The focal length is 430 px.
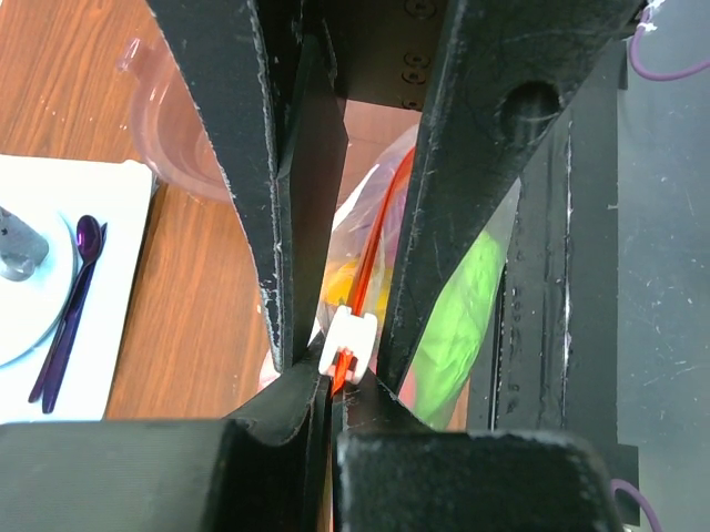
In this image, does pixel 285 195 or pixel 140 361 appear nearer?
pixel 285 195

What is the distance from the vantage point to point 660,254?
433 millimetres

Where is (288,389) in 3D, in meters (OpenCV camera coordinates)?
(-0.016, 0.026, 0.093)

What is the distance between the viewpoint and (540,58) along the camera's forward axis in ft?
0.188

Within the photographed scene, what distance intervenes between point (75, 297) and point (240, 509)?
0.540 m

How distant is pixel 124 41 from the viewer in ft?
1.885

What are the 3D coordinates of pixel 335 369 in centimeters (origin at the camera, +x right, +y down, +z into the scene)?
(-0.6, 2.4, 10.2)

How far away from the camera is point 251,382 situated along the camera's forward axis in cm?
44.7

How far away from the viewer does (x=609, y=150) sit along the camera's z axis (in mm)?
467

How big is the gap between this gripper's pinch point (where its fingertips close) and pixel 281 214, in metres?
0.072

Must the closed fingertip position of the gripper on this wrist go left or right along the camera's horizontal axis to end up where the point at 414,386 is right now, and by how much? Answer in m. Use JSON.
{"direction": "right", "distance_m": 0.033}

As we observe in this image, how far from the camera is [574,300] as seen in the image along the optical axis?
0.431 m

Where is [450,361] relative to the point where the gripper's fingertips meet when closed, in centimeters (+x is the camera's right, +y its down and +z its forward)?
(5.3, 2.2, 7.0)

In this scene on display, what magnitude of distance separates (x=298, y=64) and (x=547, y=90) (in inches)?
1.76

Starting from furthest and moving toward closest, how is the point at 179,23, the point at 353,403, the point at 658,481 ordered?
the point at 658,481 > the point at 353,403 > the point at 179,23

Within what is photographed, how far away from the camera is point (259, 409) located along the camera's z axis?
8.2 cm

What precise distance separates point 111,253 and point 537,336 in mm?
469

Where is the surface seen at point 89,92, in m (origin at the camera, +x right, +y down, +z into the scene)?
(-0.357, -0.232, 0.559)

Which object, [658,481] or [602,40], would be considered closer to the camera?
[602,40]

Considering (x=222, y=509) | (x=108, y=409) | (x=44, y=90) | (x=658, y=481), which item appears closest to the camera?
(x=222, y=509)

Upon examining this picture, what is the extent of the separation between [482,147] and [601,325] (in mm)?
422

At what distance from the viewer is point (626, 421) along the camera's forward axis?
39.8 cm

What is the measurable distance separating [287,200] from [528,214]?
0.426 m

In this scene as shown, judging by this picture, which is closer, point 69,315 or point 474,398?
point 474,398

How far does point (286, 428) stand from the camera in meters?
0.071

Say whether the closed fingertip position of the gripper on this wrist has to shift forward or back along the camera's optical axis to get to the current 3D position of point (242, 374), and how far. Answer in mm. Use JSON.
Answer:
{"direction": "forward", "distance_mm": 301}

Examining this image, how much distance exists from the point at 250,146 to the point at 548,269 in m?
0.423
